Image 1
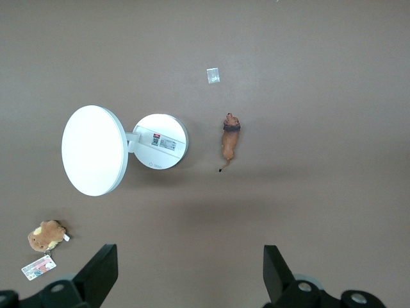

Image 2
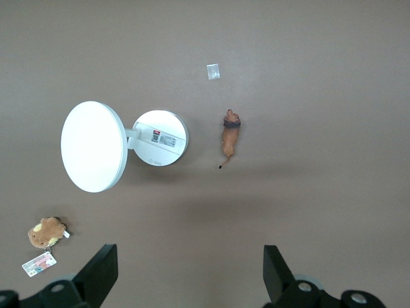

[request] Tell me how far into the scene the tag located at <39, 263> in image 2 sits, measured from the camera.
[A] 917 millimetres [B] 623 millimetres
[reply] B
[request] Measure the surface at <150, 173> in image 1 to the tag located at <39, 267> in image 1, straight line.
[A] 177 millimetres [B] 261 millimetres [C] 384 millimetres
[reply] C
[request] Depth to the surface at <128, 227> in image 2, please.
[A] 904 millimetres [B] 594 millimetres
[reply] B
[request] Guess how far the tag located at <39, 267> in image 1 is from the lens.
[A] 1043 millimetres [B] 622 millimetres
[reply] B
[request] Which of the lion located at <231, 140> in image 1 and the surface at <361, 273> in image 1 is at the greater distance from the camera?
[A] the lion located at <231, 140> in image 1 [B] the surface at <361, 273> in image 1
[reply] B
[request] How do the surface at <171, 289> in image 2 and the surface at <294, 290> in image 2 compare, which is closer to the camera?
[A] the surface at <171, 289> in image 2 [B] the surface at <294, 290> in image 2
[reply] B
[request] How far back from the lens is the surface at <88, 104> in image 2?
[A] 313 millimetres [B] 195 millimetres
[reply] A
